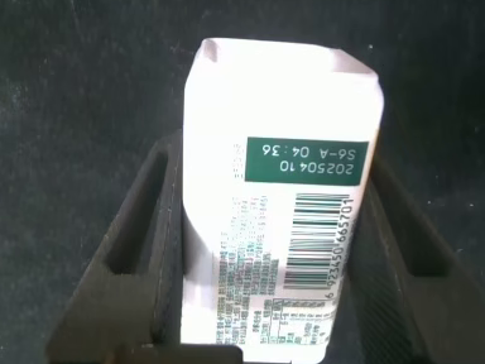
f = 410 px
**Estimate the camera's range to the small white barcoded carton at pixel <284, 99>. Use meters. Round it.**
0.09 m.

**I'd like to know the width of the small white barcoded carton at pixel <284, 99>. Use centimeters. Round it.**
4 cm.

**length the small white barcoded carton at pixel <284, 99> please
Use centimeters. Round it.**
9 cm.

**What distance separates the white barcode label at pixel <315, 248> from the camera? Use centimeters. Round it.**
11 cm.

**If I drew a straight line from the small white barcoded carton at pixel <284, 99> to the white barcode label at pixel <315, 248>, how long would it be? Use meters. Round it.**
0.04 m.

